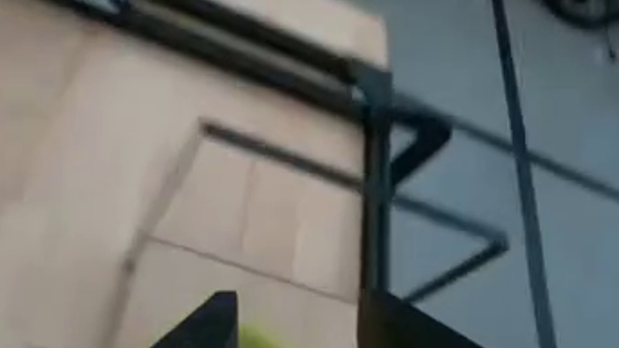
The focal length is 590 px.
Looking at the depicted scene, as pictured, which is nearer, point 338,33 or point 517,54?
point 338,33

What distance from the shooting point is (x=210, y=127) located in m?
0.54

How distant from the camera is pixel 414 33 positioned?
2362 millimetres

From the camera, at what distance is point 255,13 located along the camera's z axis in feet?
2.06

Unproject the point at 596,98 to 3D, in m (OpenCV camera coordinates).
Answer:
(1.235, -0.323, 2.725)

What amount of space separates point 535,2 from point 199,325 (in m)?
3.16

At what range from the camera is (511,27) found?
8.946ft

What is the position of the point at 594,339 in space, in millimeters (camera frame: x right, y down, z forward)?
(890, 528, 1916)

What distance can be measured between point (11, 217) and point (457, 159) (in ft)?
5.96

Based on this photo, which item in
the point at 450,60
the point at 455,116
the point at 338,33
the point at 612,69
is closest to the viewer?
the point at 338,33

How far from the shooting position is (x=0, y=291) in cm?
37.7

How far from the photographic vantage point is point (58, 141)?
459 mm

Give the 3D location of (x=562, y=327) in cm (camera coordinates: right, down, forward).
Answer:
(77.3, 47.9, 187.3)

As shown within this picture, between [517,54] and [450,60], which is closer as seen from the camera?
[450,60]

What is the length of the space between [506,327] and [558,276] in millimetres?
343

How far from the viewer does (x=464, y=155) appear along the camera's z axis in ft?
6.92

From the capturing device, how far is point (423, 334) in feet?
0.28

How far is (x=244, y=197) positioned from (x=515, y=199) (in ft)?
5.78

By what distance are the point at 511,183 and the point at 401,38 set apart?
67.2 cm

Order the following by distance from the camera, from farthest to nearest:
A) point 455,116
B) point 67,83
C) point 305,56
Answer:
point 455,116
point 305,56
point 67,83

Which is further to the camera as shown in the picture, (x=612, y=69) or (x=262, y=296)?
(x=612, y=69)

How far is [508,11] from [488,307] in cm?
155.3

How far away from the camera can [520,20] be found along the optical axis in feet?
9.15
